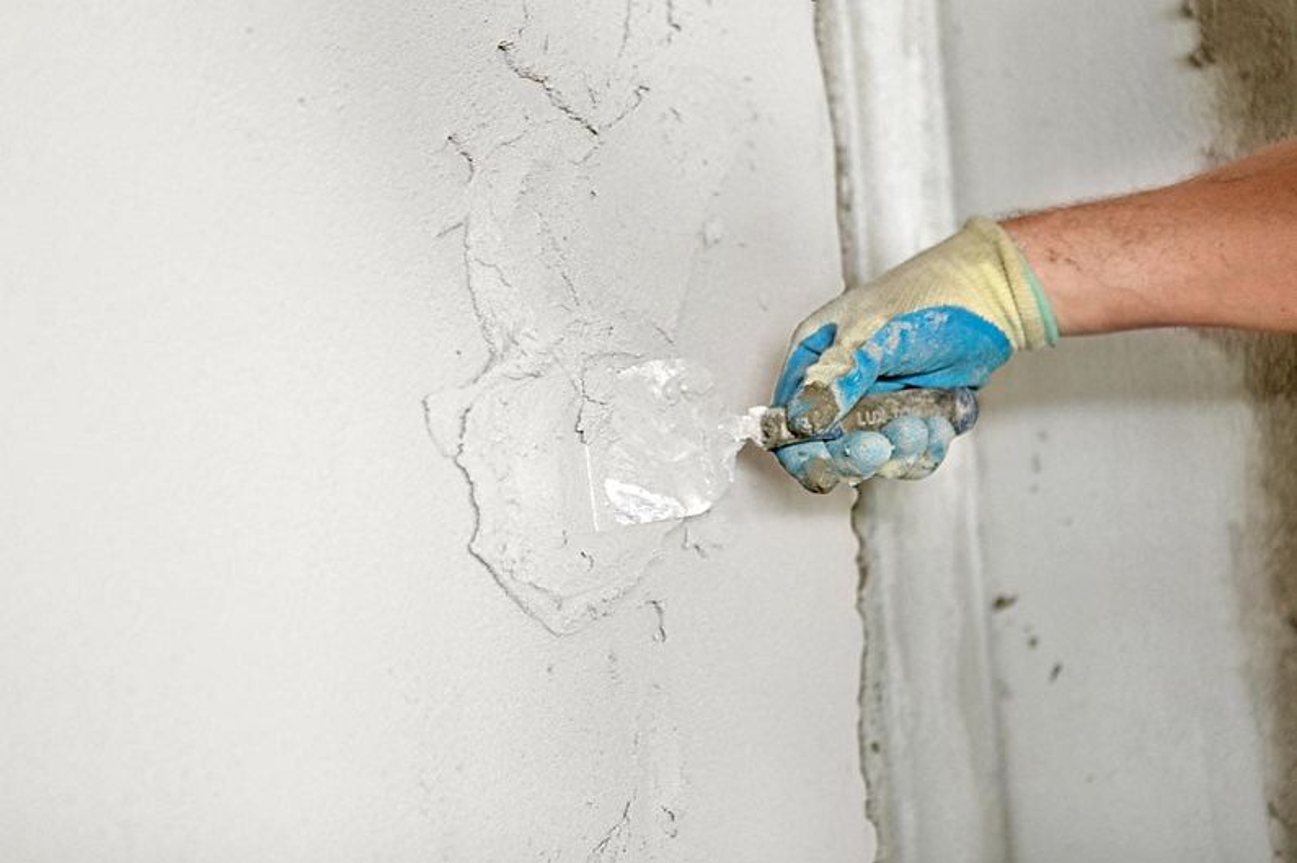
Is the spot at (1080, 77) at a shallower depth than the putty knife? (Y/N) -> N
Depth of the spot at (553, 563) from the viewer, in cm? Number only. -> 90.6
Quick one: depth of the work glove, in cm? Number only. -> 94.2
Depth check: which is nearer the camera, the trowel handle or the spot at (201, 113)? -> spot at (201, 113)
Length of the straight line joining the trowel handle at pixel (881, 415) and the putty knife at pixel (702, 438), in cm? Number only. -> 10.1
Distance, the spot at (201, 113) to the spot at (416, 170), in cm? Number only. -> 11.4
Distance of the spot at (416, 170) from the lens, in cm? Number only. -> 84.6
